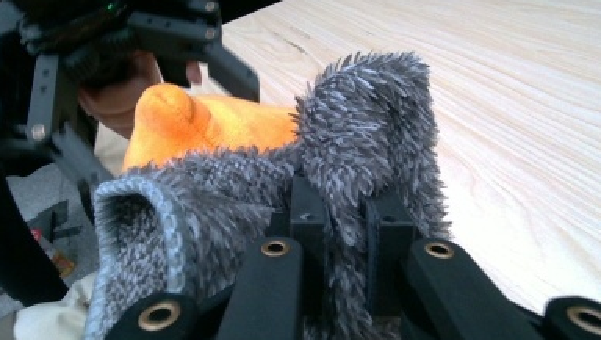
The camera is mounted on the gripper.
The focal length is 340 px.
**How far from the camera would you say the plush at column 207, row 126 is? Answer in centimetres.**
14.4 centimetres

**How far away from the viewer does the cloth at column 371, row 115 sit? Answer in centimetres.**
9.1 centimetres

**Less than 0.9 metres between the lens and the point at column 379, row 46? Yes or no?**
yes

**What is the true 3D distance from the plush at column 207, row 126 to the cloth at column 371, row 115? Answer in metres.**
0.079 metres

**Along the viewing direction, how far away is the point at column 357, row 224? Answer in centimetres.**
8.3 centimetres

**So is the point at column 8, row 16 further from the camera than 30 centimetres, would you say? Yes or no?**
no

